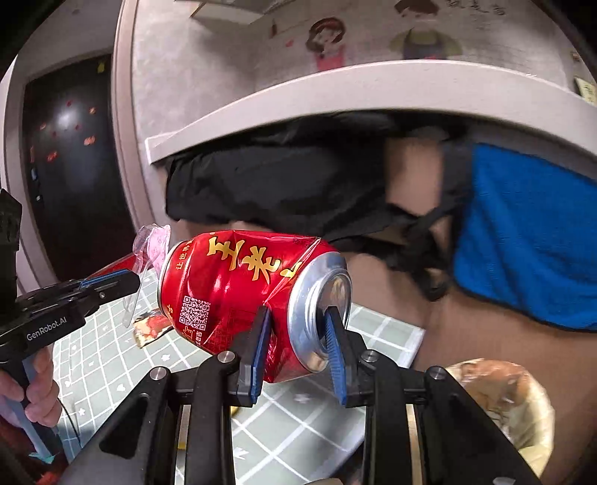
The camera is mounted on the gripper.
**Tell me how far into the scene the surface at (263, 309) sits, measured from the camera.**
The surface at (263, 309) sits about 0.102 m away.

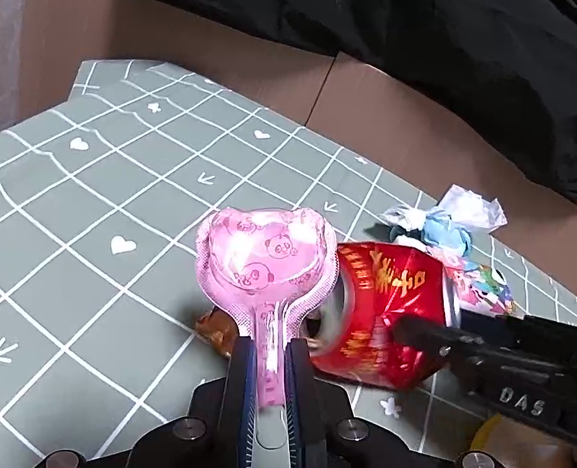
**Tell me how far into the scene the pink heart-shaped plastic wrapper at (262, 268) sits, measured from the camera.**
The pink heart-shaped plastic wrapper at (262, 268) sits about 0.135 m away.

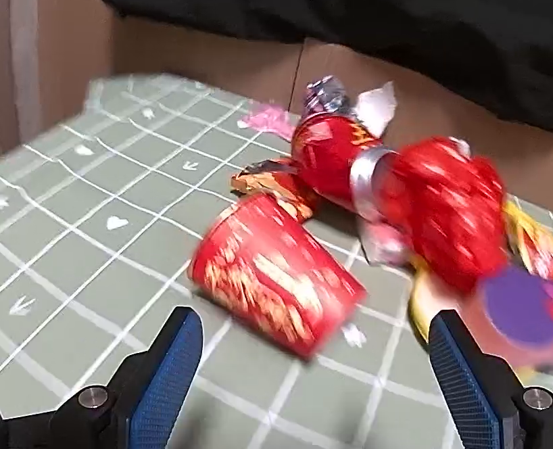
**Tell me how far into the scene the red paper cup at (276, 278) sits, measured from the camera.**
The red paper cup at (276, 278) sits about 0.211 m away.

